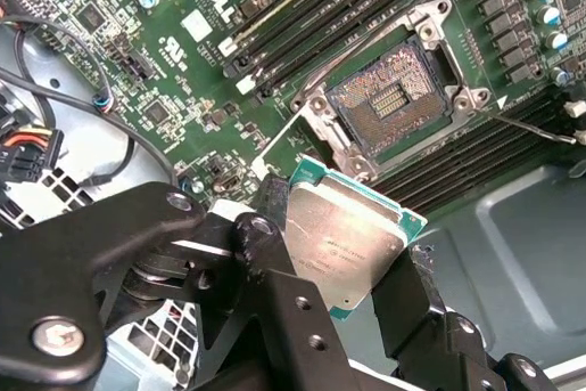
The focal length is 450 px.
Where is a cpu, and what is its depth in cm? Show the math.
Location: (347, 244)
Opposite edges: (289, 188), (385, 271)
Apparent size = √((385 − 289)² + (271 − 188)²) = 127 px
Actual size ≈ 4.2 cm
Distance from the camera = focal length × actual size / apparent size = 450 × 4.2 / 127 = 14.9 cm
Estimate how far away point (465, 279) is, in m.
0.26
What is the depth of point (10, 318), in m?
0.06
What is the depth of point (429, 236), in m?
0.31
